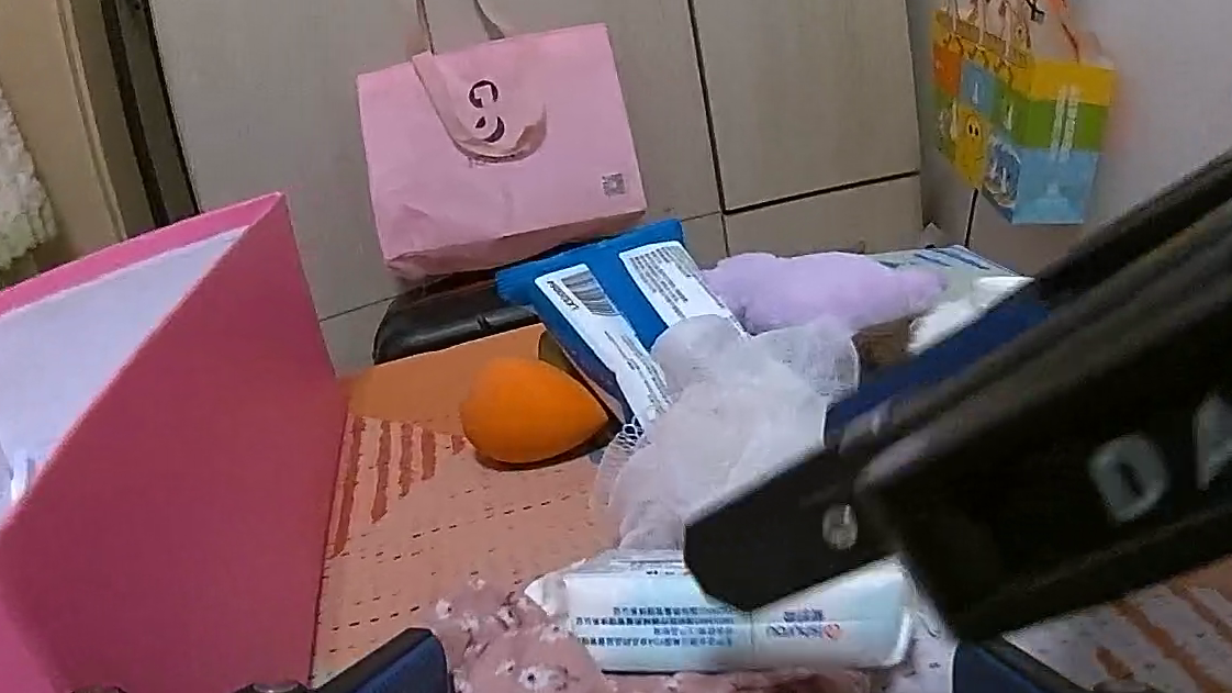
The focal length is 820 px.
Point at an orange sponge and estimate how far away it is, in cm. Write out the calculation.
Location: (526, 410)
Edge pixels: (481, 369), (565, 453)
Size in pixels = √((565 − 481)² + (453 − 369)²) = 119 px
Actual size ≈ 4.4 cm
Depth = focal length × actual size ÷ size in pixels = 820 × 4.4 ÷ 119 = 30.3 cm
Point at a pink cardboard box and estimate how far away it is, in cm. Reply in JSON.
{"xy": [87, 484], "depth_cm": 11.6}
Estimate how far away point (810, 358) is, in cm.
24.1
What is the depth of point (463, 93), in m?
0.890
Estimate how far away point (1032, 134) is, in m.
0.785
